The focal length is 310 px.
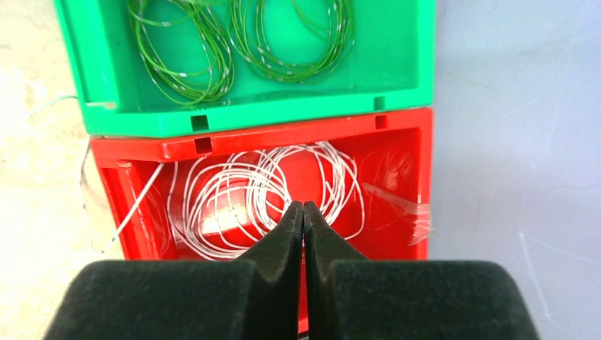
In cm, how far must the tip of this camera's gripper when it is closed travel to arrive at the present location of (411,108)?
8.0

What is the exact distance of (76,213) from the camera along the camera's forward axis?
192 mm

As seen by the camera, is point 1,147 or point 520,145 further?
point 520,145

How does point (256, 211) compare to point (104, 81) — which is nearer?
point (104, 81)

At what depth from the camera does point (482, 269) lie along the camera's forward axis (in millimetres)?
34

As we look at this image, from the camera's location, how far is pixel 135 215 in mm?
163

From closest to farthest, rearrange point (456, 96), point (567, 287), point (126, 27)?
point (126, 27), point (567, 287), point (456, 96)

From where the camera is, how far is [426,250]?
0.20 metres

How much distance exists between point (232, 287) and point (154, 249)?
164 millimetres

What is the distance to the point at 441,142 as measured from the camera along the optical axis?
28.4 cm

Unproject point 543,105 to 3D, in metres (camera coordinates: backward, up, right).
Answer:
(-0.203, 0.047, 0.158)

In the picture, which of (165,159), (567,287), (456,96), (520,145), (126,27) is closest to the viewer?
(165,159)

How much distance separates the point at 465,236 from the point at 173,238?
0.776 ft

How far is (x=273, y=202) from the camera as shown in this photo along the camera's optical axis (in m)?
0.23

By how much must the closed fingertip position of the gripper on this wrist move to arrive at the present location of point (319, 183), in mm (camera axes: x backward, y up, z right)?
(-89, 8, 12)

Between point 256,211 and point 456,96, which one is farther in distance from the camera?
point 456,96

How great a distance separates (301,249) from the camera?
0.09m

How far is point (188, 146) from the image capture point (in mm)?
131

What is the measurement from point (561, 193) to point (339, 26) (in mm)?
182

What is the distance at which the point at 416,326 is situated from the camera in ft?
0.10

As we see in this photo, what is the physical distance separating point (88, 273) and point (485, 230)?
0.909ft

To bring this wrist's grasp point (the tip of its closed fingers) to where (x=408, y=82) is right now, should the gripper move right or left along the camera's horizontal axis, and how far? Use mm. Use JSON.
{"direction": "right", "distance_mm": 59}

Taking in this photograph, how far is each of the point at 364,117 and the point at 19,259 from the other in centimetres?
22.4

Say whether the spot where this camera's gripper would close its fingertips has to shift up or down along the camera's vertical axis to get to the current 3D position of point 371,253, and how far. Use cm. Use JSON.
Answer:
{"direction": "down", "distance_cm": 4.7}

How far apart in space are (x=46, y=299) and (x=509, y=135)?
1.112 feet

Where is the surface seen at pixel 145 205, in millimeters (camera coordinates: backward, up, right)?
(-164, -16, -86)

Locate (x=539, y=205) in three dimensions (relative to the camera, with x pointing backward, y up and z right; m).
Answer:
(-0.210, -0.021, 0.161)
